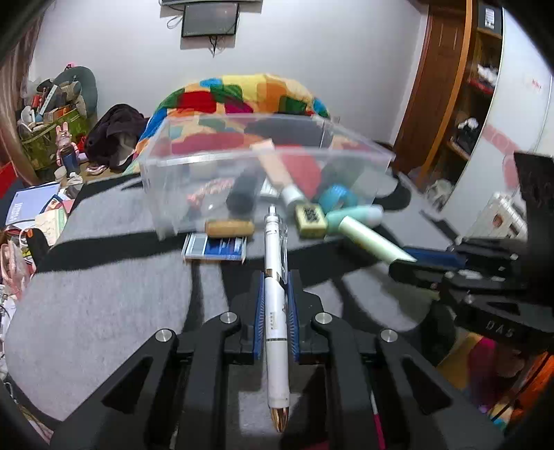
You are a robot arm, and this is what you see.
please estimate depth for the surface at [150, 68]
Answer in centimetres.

around 107 centimetres

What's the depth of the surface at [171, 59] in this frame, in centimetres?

around 109 centimetres

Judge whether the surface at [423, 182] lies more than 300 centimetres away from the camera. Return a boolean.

false

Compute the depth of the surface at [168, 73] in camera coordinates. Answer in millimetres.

around 1164 millimetres

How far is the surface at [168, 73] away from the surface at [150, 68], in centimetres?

around 17 centimetres

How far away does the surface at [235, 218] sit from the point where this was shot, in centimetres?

around 19 centimetres

